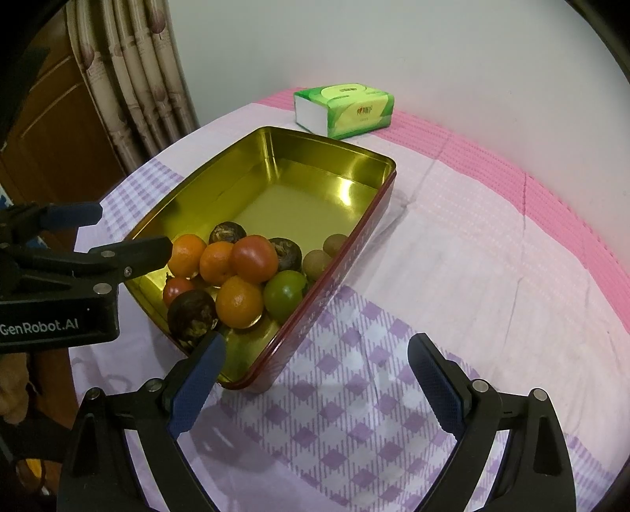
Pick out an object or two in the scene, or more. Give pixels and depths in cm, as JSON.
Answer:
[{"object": "green tissue pack", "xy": [345, 109], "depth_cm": 28.4}, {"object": "gold metal tray", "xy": [276, 158], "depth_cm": 29.3}, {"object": "green fruit", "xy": [284, 295], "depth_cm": 15.8}]

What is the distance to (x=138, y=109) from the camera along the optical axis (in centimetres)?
63.8

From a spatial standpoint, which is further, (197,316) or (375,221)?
(375,221)

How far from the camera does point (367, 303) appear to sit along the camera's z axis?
0.615 ft

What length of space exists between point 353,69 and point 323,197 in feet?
1.244

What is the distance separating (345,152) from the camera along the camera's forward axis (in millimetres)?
235

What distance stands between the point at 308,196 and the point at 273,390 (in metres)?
0.193

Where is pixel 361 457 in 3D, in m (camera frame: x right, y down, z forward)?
(0.030, 0.129, 0.125)

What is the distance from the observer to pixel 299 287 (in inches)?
6.33

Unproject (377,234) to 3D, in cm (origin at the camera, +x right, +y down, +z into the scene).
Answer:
(5.7, -3.0, 22.4)

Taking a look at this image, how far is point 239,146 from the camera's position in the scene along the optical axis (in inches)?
9.75

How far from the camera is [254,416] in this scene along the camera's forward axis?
14.3cm

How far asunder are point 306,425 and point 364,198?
22.0 centimetres

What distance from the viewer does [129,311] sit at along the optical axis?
186mm

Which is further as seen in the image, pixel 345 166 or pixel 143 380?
pixel 345 166

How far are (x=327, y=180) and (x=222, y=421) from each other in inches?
10.17

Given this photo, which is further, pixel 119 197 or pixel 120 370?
pixel 119 197

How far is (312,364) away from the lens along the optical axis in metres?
0.164
